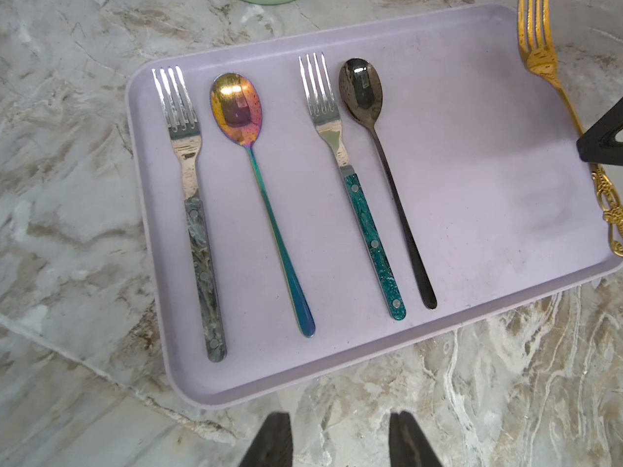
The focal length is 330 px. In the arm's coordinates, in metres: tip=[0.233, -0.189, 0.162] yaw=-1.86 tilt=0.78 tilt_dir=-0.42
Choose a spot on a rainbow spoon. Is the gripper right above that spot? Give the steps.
Rainbow spoon: pixel (236, 108)
Going straight down, the gripper lands at: (320, 377)
Gap right in the picture ≈ -0.071 m
Gap up in the picture ≈ 0.191 m
Picture right, in the arm's axes = (cos(yaw), sin(yaw)) = (cos(-1.86), sin(-1.86)) = (-0.285, -0.958)
Picture up, in the arm's axes = (-sin(yaw), cos(yaw)) = (0.958, -0.285)
Move = gap right × picture right + gap up × picture up = -0.071 × (-0.285, -0.958) + 0.191 × (0.958, -0.285) = (0.203, 0.014) m
New position = tip + move = (0.233, -0.189) + (0.203, 0.014) = (0.436, -0.175) m
Distance to move = √(0.203² + 0.014²) = 0.203 m
Lined up (within 0.02 m)? 0.203 ≥ 0.02, so no
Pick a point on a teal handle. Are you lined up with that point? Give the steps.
Teal handle: pixel (356, 187)
Going straight down, the gripper lands at: (320, 377)
Gap right in the picture ≈ 0.027 m
Gap up in the picture ≈ 0.135 m
Picture right, in the arm's axes = (cos(yaw), sin(yaw)) = (cos(-1.86), sin(-1.86)) = (-0.285, -0.958)
Picture up, in the arm's axes = (-sin(yaw), cos(yaw)) = (0.958, -0.285)
Move = gap right × picture right + gap up × picture up = 0.027 × (-0.285, -0.958) + 0.135 × (0.958, -0.285) = (0.122, -0.064) m
New position = tip + move = (0.233, -0.189) + (0.122, -0.064) = (0.355, -0.253) m
Distance to move = √(0.122² + (-0.064)²) = 0.138 m
Lined up (within 0.02 m)? 0.138 ≥ 0.02, so no
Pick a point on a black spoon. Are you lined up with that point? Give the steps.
Black spoon: pixel (361, 88)
Going straight down, the gripper lands at: (320, 377)
Gap right in the picture ≈ 0.030 m
Gap up in the picture ≈ 0.218 m
Picture right, in the arm's axes = (cos(yaw), sin(yaw)) = (cos(-1.86), sin(-1.86)) = (-0.285, -0.958)
Picture up, in the arm's axes = (-sin(yaw), cos(yaw)) = (0.958, -0.285)
Move = gap right × picture right + gap up × picture up = 0.030 × (-0.285, -0.958) + 0.218 × (0.958, -0.285) = (0.200, -0.091) m
New position = tip + move = (0.233, -0.189) + (0.200, -0.091) = (0.433, -0.280) m
Distance to move = √(0.200² + (-0.091)²) = 0.220 m
Lined up (within 0.02 m)? 0.220 ≥ 0.02, so no
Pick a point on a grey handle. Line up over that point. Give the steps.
Grey handle: pixel (190, 175)
Going straight down, the gripper lands at: (320, 377)
Gap right in the picture ≈ -0.106 m
Gap up in the picture ≈ 0.142 m
Picture right, in the arm's axes = (cos(yaw), sin(yaw)) = (cos(-1.86), sin(-1.86)) = (-0.285, -0.958)
Picture up, in the arm's axes = (-sin(yaw), cos(yaw)) = (0.958, -0.285)
Move = gap right × picture right + gap up × picture up = -0.106 × (-0.285, -0.958) + 0.142 × (0.958, -0.285) = (0.166, 0.061) m
New position = tip + move = (0.233, -0.189) + (0.166, 0.061) = (0.399, -0.128) m
Distance to move = √(0.166² + 0.061²) = 0.177 m
Lined up to begin with (within 0.02 m)? 0.177 ≥ 0.02, so no
